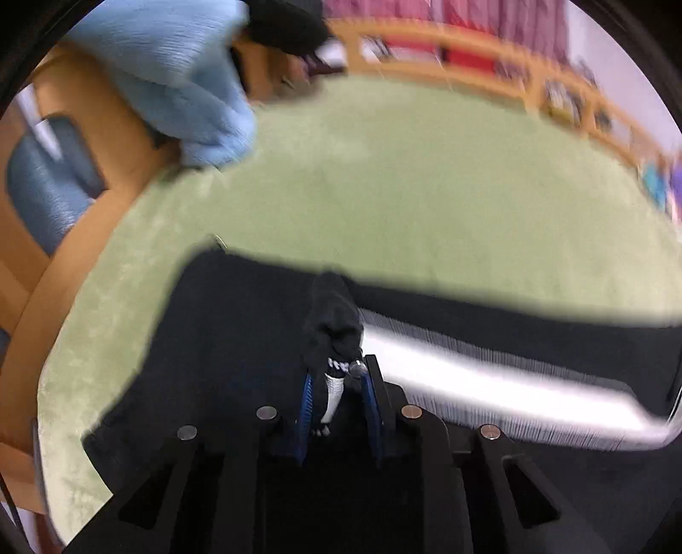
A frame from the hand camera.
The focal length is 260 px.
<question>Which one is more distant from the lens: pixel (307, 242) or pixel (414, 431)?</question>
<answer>pixel (307, 242)</answer>
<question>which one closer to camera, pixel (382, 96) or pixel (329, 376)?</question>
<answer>pixel (329, 376)</answer>
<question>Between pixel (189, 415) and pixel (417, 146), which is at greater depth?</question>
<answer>pixel (417, 146)</answer>
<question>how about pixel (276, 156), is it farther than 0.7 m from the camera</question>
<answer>nope</answer>
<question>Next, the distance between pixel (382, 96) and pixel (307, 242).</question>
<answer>0.610 m</answer>
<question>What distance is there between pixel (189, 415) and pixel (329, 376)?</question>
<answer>0.097 m</answer>
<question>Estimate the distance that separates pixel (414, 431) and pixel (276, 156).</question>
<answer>0.417 m</answer>
